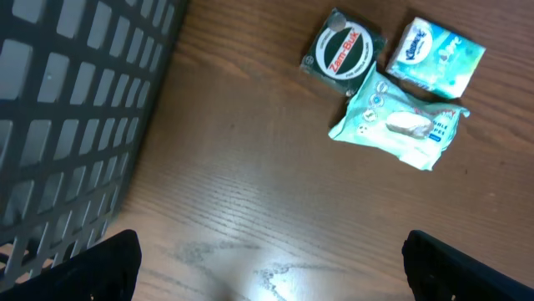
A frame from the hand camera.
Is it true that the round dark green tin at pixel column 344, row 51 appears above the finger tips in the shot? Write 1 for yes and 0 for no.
1
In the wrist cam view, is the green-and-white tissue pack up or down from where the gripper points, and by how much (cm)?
up by 4.2
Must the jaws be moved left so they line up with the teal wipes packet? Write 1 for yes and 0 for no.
0
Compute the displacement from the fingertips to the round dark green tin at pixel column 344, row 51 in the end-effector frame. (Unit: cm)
right by 7.4 / up by 4.3 / forward by 21.2
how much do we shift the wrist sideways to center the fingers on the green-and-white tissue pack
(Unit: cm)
right by 16.0
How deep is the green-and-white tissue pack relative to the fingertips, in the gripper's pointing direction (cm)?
20.2
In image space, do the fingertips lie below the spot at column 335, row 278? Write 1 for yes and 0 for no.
0
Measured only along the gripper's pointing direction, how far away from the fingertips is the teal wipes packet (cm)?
18.5
